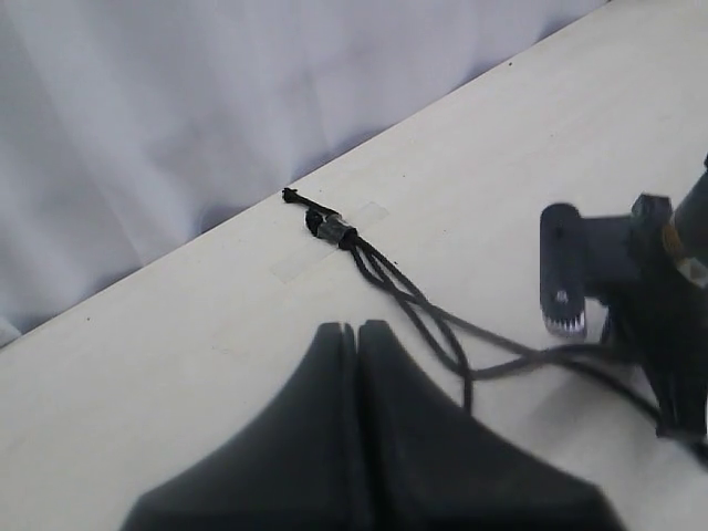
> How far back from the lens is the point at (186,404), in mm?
458
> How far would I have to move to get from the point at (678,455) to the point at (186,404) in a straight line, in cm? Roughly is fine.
37
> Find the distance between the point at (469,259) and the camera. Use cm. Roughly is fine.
53
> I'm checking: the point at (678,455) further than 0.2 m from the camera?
Yes.
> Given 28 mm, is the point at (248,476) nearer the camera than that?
No.
